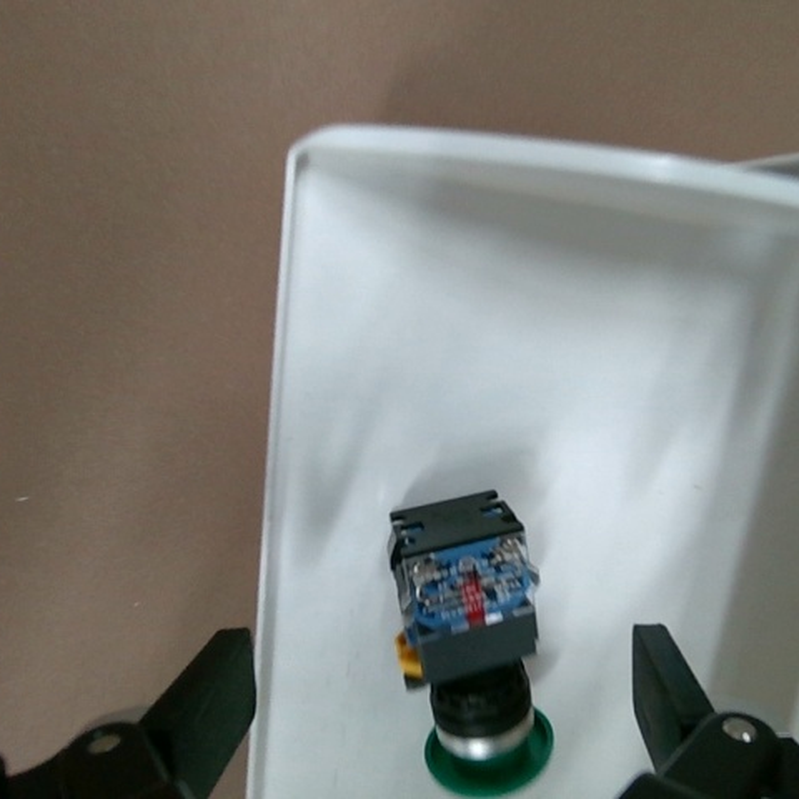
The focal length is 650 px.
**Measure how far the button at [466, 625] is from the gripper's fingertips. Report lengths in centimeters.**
0.9 centimeters

